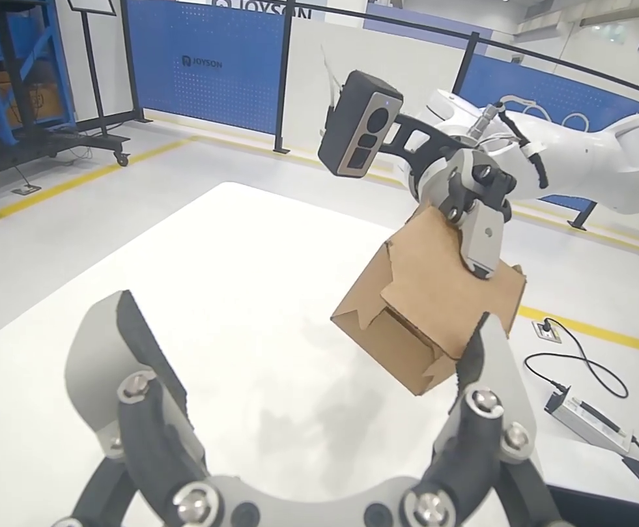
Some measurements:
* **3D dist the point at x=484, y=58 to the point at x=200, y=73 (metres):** 2.40
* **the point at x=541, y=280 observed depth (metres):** 1.94
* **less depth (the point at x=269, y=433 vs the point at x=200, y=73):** point at x=269, y=433
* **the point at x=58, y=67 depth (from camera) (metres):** 2.28
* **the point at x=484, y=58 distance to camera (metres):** 2.46
